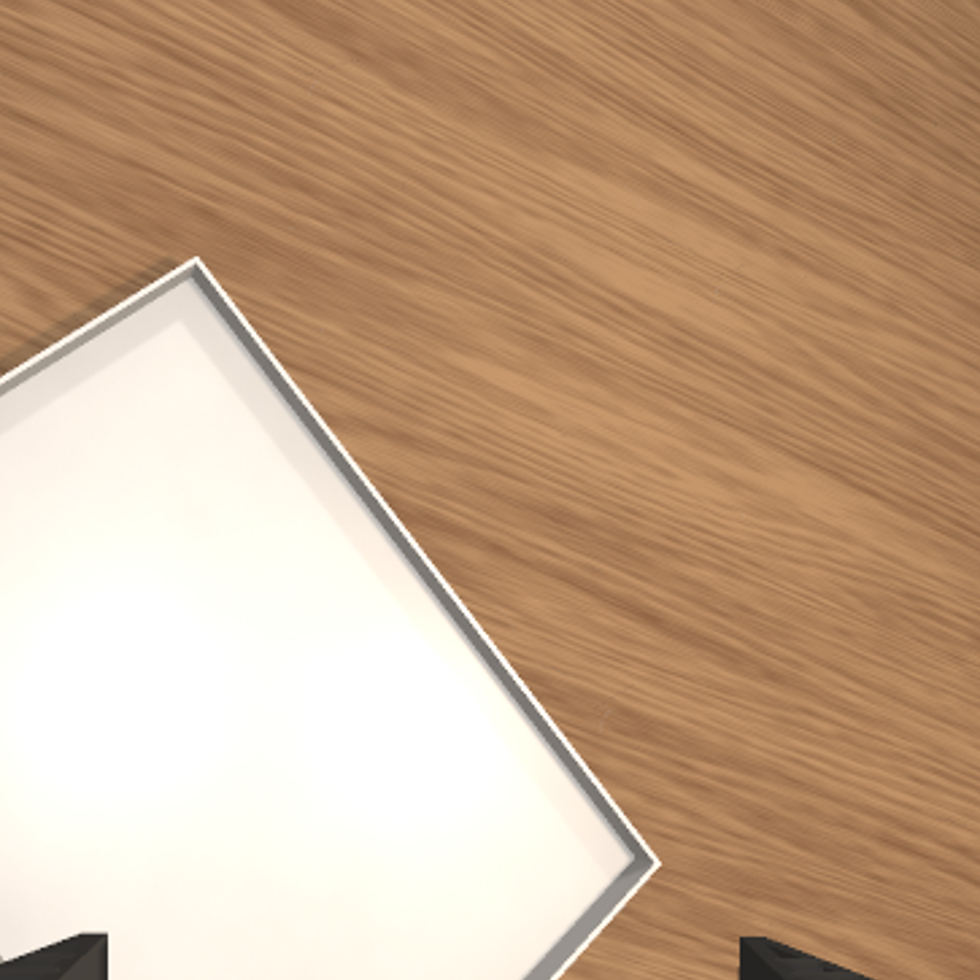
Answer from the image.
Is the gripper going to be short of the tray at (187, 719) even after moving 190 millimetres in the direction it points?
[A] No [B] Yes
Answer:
[B] Yes
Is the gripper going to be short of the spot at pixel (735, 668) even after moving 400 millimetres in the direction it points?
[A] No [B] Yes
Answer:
[A] No
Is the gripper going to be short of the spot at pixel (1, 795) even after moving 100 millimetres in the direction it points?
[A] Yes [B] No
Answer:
[A] Yes
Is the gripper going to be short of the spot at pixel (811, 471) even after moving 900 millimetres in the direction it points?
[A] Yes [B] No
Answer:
[B] No
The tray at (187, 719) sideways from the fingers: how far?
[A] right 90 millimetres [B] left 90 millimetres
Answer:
[B] left 90 millimetres
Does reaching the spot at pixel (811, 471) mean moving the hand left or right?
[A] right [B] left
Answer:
[A] right
